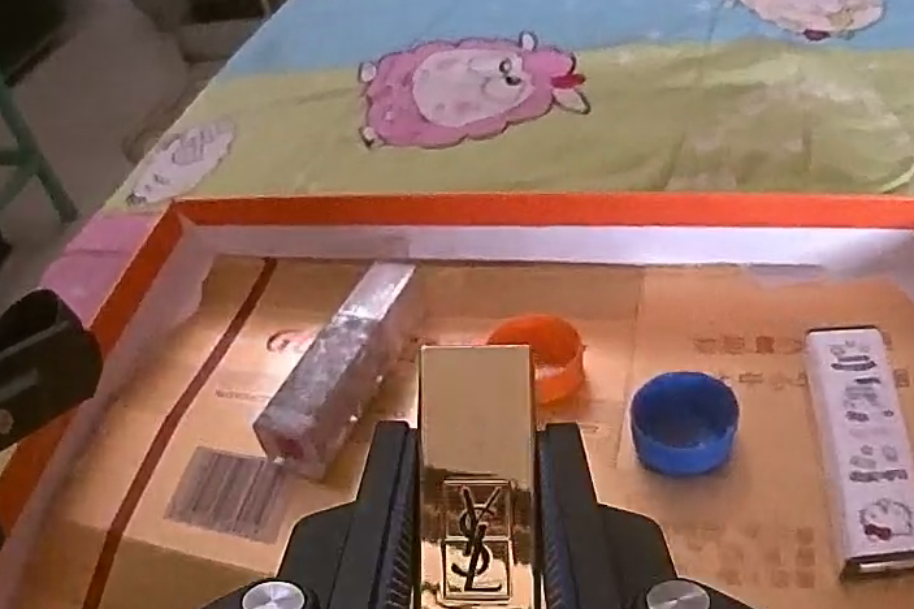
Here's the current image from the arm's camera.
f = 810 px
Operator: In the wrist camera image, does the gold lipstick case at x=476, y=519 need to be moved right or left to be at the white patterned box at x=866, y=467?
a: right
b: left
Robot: a
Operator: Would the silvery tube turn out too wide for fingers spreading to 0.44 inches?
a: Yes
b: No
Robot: a
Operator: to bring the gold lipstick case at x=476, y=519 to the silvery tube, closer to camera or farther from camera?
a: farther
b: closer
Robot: a
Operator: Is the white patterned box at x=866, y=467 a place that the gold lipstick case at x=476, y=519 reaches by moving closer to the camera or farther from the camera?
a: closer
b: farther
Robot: b
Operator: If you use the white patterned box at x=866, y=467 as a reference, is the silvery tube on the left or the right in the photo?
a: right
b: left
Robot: b
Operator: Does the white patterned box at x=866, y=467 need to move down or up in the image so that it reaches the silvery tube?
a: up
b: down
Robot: a
